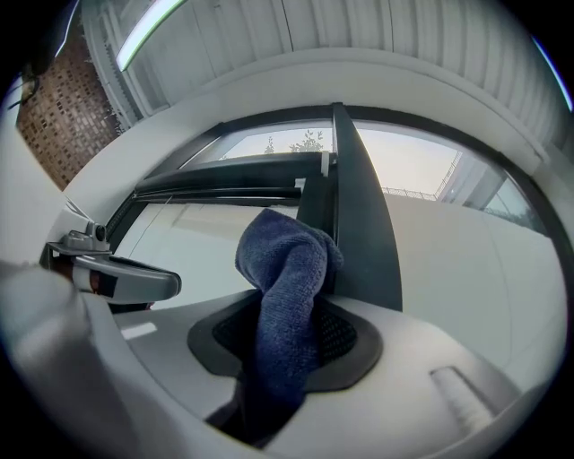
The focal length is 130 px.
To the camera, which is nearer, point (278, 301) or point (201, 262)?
point (278, 301)

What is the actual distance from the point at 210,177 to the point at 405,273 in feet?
1.346

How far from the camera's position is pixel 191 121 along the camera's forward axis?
0.702m

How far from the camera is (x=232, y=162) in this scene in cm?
24.1

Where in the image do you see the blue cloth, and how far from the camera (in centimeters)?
[285,296], 7.7 centimeters

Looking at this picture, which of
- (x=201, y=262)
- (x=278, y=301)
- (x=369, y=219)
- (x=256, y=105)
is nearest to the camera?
(x=278, y=301)

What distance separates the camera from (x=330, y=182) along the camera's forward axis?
18.4 cm

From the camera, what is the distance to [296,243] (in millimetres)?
100

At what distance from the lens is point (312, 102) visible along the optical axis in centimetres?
70.4

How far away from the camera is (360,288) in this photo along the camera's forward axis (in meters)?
0.093

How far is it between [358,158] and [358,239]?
160 mm

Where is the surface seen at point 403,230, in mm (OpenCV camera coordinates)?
(219, 9, 210)

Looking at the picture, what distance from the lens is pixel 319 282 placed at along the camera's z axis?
86 millimetres

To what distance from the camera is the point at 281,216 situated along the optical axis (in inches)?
4.63

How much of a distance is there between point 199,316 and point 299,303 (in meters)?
0.056

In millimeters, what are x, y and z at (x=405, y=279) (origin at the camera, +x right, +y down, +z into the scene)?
(184, 83, 163)

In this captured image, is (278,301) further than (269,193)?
No

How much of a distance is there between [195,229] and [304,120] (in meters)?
0.914
